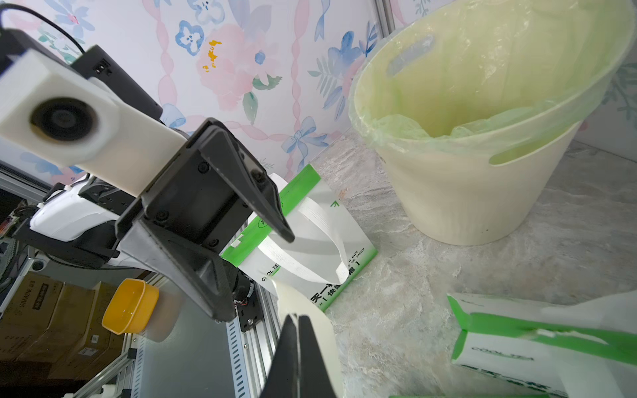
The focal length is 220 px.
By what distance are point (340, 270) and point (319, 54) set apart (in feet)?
1.948

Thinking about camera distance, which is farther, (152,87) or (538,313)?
(152,87)

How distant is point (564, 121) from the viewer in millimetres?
203

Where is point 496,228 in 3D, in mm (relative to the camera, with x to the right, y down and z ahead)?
(320, 46, 370)

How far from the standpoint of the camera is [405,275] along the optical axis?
1.504 feet

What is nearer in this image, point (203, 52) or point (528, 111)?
point (528, 111)

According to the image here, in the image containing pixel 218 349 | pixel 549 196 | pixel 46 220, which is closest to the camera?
pixel 46 220

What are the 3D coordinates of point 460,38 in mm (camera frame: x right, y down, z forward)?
(248, -238, 353)

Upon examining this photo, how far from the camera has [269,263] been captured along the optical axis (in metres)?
0.381

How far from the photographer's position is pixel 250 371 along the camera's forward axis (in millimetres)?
516

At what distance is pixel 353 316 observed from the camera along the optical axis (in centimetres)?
46.7

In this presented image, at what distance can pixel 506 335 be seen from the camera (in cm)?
16.4

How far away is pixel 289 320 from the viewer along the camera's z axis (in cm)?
8.7

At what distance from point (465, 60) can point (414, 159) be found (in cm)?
23.8

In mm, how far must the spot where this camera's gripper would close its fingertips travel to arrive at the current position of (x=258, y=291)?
568

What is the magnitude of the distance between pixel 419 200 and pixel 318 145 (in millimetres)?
540

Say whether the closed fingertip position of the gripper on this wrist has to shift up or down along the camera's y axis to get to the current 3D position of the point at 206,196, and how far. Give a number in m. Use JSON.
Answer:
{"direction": "up", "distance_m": 0.052}

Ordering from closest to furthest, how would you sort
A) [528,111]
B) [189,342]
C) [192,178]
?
[192,178] < [528,111] < [189,342]

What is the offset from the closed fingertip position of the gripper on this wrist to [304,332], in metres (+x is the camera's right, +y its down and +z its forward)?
(-0.001, -0.006, -0.015)

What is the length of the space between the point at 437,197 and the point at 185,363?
738mm

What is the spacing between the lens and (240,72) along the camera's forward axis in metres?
0.604

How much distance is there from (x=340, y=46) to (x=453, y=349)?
74.3 cm

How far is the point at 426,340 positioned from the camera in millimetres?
389

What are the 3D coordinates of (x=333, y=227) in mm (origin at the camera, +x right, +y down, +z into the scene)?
(43, 39, 334)

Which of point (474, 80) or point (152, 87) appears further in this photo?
point (152, 87)

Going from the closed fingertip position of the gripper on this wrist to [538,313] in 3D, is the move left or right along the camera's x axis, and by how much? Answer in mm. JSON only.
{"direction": "right", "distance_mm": 158}

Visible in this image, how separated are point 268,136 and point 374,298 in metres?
0.545
